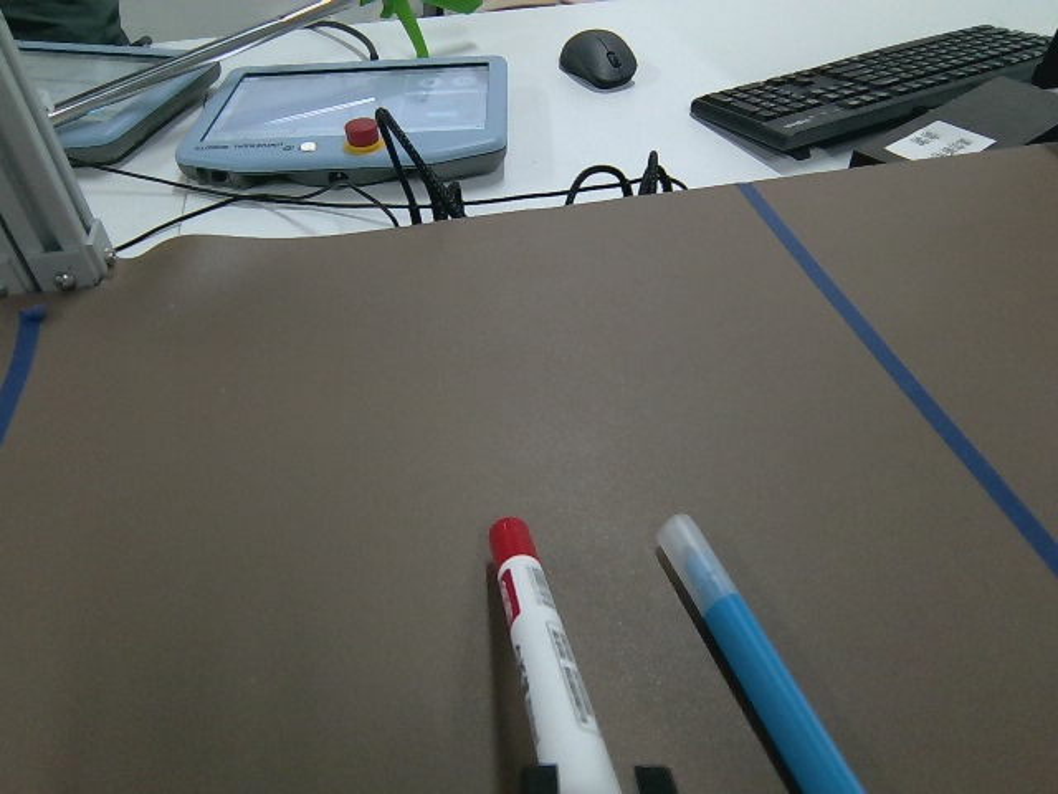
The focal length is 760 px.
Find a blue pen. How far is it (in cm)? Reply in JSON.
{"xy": [814, 760], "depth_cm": 21.7}
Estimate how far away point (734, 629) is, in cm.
24.7
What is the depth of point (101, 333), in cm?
37.9
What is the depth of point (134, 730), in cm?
23.8
